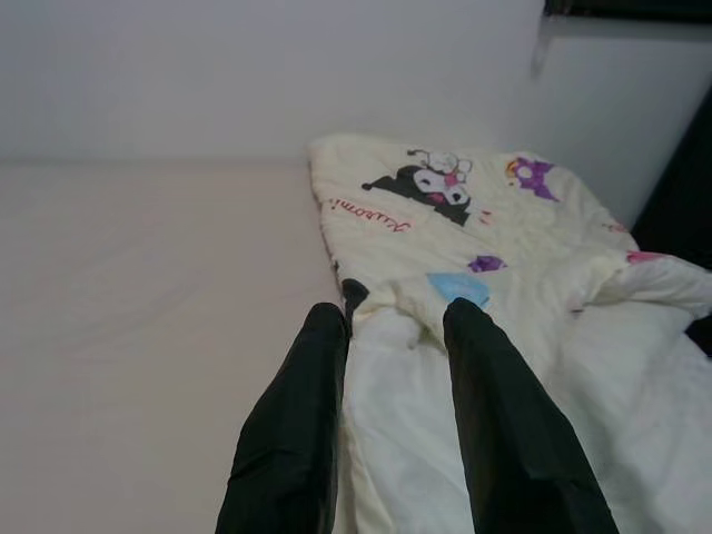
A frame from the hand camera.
Which is farther away in this picture, the point at 408,345 or the point at 362,106?
Answer: the point at 362,106
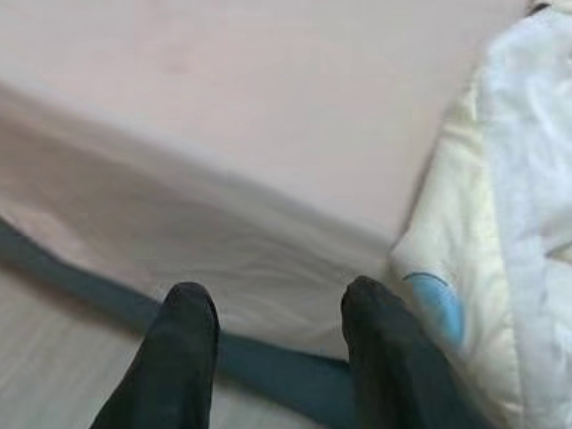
Which is farther away in this picture, the point at 485,218 or the point at 414,116?
Answer: the point at 414,116
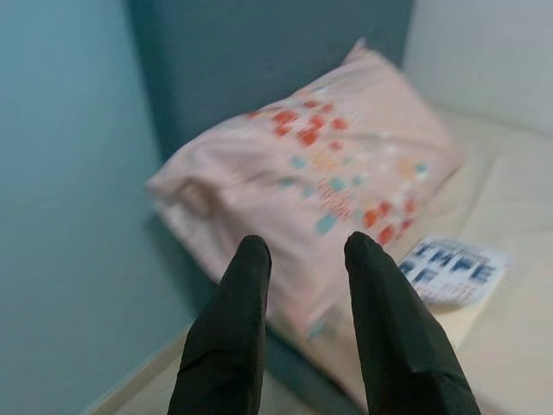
Which is farther away in this picture, the point at 154,115 or the point at 511,133?
Answer: the point at 511,133
